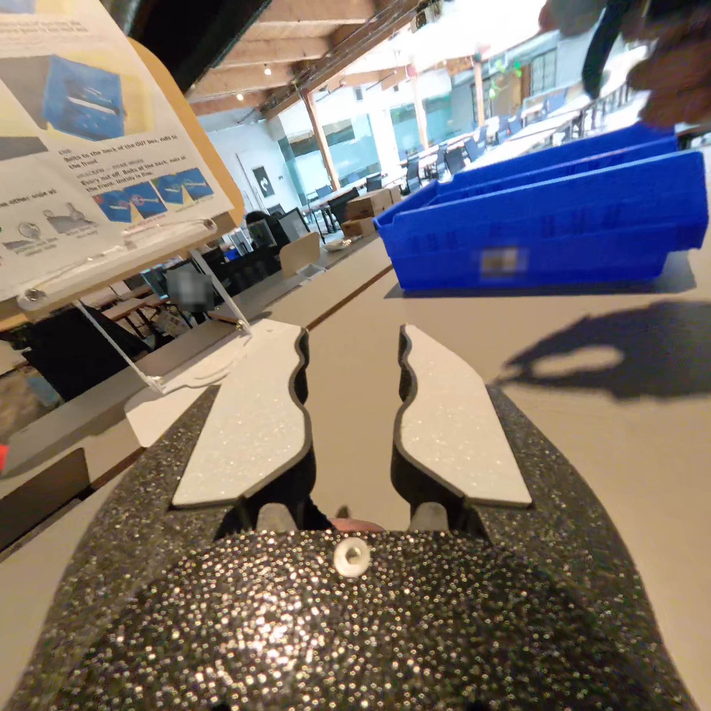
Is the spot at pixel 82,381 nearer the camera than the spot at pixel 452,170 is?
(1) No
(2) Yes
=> 2
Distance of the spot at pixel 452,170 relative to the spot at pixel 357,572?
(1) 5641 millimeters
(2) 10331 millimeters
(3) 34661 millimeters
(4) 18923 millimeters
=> 1
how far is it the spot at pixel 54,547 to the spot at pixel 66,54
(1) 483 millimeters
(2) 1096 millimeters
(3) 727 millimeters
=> 1
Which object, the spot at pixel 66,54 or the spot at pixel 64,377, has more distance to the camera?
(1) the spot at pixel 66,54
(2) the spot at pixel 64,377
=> 2
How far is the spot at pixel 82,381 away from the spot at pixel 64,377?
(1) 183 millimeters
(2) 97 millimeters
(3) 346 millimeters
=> 2
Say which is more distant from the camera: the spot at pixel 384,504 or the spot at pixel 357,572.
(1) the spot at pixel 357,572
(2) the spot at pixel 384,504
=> 2
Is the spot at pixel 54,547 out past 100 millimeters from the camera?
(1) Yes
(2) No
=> 1
